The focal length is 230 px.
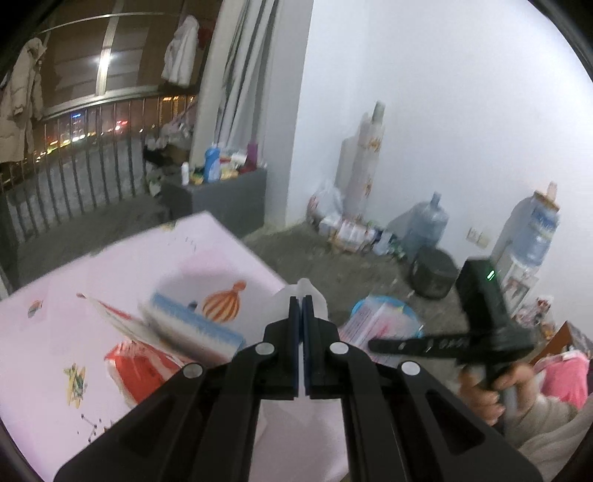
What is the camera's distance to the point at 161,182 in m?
1.10

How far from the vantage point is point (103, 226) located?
135.7 cm

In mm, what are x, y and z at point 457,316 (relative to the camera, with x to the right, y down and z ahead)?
(886, 370, 993)

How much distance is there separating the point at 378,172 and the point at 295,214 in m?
0.69

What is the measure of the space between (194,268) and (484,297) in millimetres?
421

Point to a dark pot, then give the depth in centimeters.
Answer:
(434,274), 100.6 centimeters

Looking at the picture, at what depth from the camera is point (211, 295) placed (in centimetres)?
34.2

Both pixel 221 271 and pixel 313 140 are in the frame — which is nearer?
pixel 221 271

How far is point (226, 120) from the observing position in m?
1.26

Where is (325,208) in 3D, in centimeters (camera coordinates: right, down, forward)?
(21.1, -30.0, 164.3)

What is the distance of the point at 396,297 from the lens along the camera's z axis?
111.2 cm

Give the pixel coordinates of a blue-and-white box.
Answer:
(193, 326)

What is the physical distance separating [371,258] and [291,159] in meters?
0.80

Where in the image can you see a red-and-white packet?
(141, 363)

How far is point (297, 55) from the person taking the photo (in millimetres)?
1014

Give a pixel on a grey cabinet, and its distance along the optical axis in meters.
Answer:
[222,200], 1.165 meters

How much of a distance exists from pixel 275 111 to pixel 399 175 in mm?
956

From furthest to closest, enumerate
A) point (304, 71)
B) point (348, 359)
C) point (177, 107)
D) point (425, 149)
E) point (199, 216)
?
point (177, 107), point (425, 149), point (304, 71), point (199, 216), point (348, 359)

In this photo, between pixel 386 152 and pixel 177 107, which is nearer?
pixel 386 152

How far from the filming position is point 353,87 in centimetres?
138.8

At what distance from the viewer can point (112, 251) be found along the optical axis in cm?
38.2

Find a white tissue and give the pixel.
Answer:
[305, 287]
